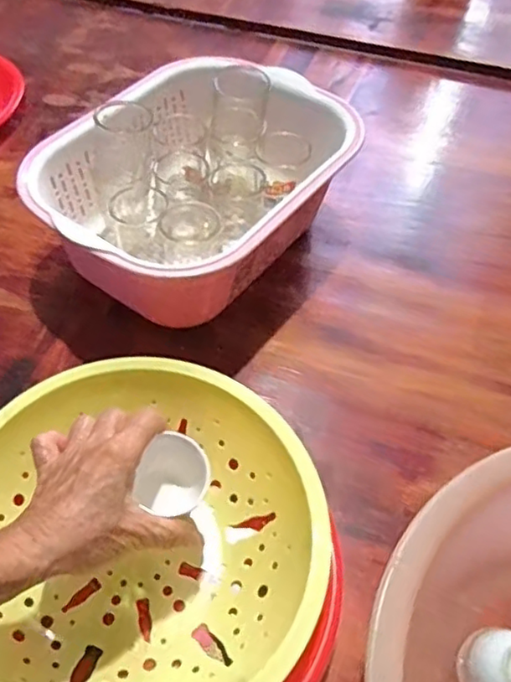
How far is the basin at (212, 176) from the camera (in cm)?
60.1
